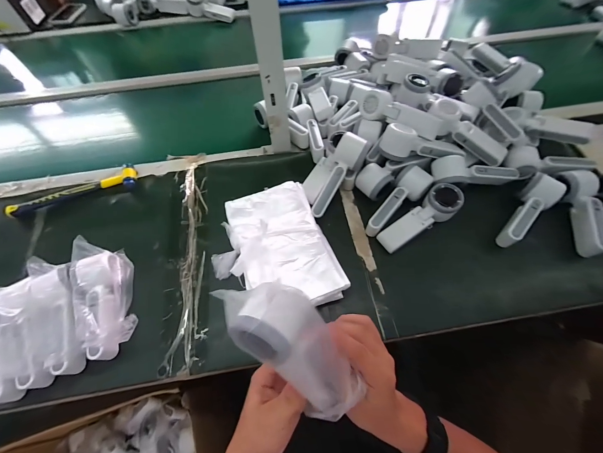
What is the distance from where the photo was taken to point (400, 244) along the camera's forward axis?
469mm

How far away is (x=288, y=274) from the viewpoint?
0.419m

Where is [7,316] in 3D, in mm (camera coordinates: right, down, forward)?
(-416, 127, 377)

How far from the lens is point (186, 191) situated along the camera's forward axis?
1.819 ft

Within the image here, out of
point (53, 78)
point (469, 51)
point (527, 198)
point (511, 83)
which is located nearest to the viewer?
point (527, 198)

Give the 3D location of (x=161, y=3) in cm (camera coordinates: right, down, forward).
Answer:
(-48.2, -76.6, 91.5)

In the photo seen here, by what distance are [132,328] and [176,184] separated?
0.956 feet

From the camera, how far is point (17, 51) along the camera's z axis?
0.931 metres

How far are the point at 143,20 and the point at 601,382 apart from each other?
69.42 inches

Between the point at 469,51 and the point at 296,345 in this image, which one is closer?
the point at 296,345

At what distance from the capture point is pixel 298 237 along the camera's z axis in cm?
44.7

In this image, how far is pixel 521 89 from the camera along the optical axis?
0.576m

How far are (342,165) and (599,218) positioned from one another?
437 mm

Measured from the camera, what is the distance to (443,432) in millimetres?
302

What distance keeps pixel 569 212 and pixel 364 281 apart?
1.333 ft

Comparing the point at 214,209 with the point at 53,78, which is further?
the point at 53,78

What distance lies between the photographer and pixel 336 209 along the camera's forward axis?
53.1cm

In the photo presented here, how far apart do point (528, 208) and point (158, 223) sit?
2.237ft

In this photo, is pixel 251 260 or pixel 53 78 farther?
pixel 53 78

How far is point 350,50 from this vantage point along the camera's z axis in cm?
71.6

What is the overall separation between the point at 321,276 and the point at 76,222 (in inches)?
19.21

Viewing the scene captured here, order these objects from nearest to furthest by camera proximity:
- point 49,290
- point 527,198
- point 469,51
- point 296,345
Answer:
point 296,345, point 49,290, point 527,198, point 469,51

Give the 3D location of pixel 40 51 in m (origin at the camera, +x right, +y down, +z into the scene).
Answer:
(-0.948, -0.633, 0.967)
